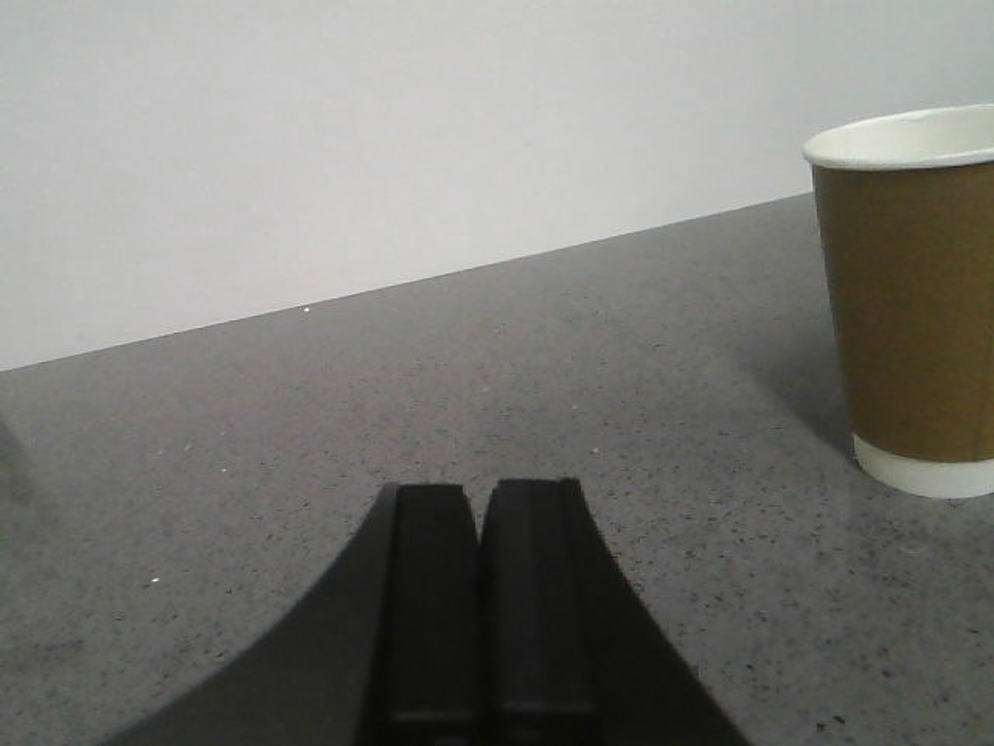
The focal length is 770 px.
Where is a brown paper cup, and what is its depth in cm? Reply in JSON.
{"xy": [907, 294], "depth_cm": 26.2}
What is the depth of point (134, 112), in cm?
65.0
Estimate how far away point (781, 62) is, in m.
0.683
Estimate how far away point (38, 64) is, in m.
0.630
